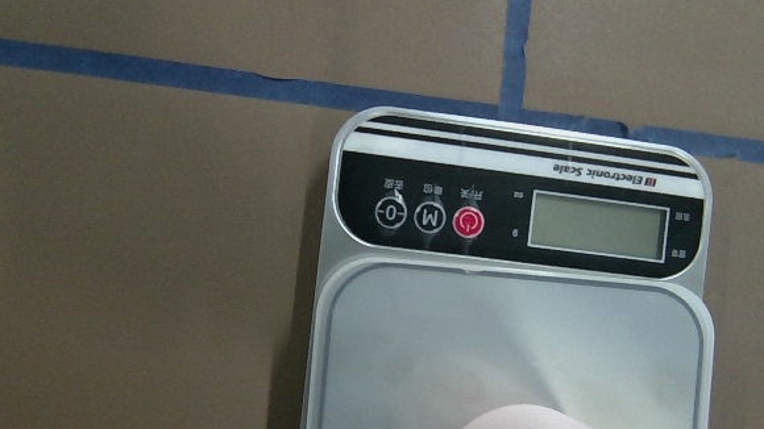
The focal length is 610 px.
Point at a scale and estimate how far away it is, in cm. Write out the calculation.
Position in the image: (509, 263)
Endpoints: (313, 337), (708, 381)
Size in the image = √((708 - 313)² + (381 - 337)²) = 397 px
Real size ≈ 14.2 cm
Distance = focal length × real size / size in the image = 610 × 14.2 / 397 = 21.8 cm
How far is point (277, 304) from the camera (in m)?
0.241
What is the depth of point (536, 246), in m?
0.230
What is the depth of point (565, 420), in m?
0.203
